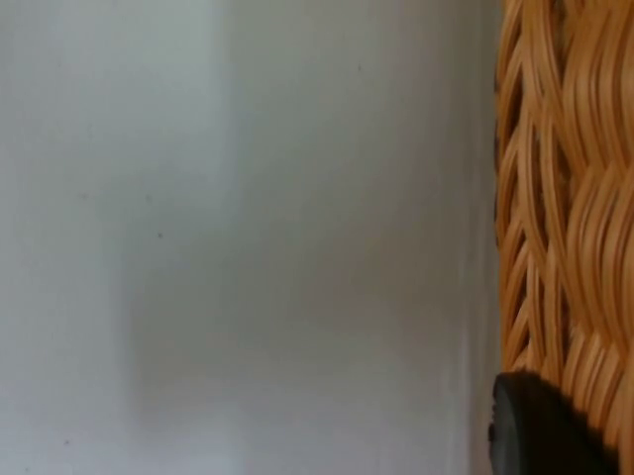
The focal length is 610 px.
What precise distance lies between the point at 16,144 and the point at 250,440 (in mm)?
82

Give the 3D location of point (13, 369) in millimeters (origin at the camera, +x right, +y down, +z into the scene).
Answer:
(-60, 24, 120)

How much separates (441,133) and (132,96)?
0.073 meters

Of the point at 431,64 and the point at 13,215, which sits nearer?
the point at 13,215

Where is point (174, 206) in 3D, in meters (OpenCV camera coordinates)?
(-0.031, -0.009, 0.127)

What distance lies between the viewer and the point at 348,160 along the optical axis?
14.1cm

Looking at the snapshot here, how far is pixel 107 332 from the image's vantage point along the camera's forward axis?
0.415 feet

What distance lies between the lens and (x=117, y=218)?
0.123m

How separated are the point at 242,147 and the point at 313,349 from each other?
5.1cm

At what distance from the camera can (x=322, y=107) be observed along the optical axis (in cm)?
13.6

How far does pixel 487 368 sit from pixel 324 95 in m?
0.088

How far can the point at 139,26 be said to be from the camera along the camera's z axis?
118 millimetres

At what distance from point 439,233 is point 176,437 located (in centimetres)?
8.0

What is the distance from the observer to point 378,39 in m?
0.138

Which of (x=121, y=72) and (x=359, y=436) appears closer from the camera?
(x=121, y=72)

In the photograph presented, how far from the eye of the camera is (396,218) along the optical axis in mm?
149

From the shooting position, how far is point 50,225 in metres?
0.118

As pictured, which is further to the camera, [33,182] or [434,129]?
[434,129]

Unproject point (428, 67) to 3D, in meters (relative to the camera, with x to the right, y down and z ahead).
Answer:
(0.026, -0.043, 0.145)

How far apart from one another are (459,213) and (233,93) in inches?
2.57

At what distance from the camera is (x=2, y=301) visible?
0.384 ft
